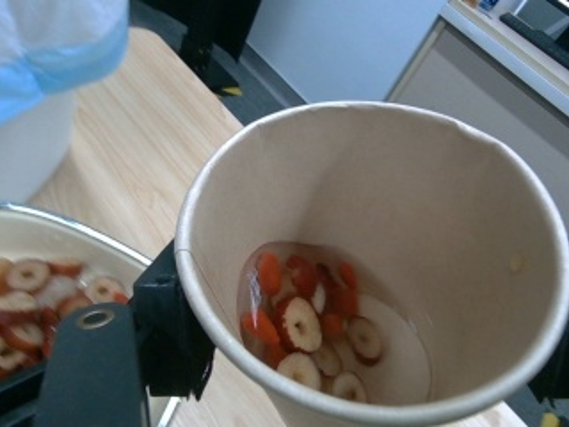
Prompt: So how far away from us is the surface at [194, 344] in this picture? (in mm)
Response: 76 millimeters

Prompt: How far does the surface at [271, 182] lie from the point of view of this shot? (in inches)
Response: 4.3 inches

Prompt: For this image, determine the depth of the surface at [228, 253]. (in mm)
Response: 98 millimeters

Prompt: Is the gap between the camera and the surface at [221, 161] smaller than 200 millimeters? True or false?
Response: true

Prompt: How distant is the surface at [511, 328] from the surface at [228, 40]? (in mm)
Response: 1681 millimeters

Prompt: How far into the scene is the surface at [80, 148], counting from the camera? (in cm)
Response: 41.3 centimeters

